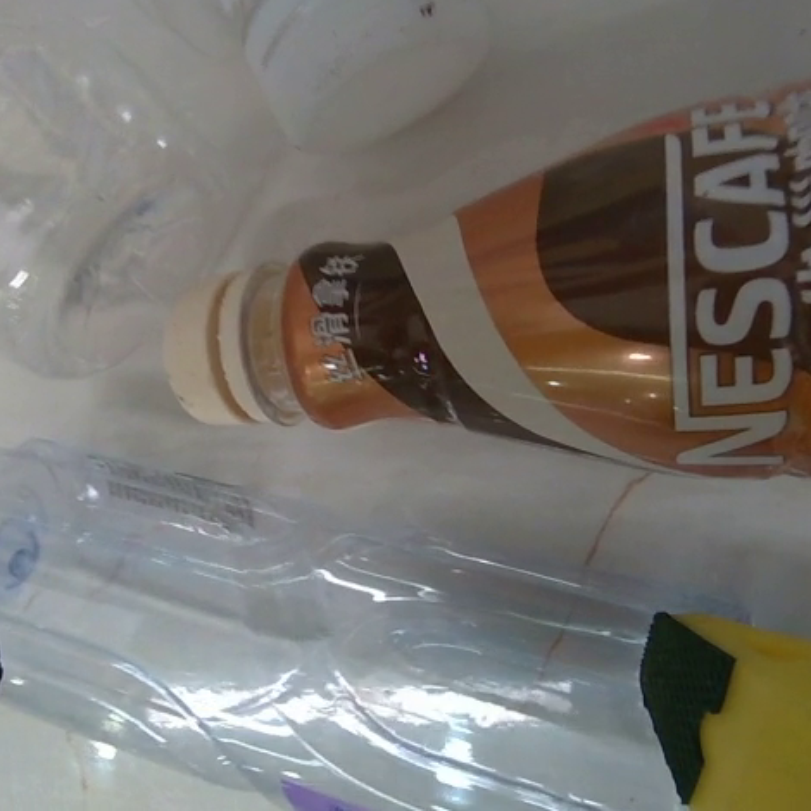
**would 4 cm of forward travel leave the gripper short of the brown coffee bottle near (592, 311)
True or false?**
false

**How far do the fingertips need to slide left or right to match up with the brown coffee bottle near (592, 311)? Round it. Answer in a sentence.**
Seen from the wrist camera, the brown coffee bottle near (592, 311) is offset from the fingertips by 4 cm to the right.

